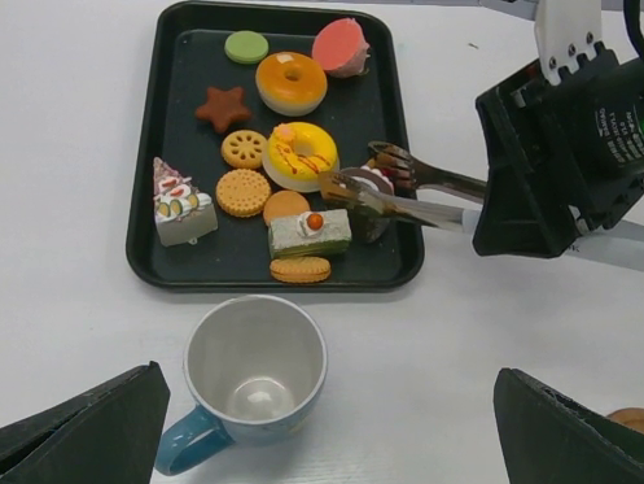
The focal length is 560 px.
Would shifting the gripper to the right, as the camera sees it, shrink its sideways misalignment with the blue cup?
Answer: no
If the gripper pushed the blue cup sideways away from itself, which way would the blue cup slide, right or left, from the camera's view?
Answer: left
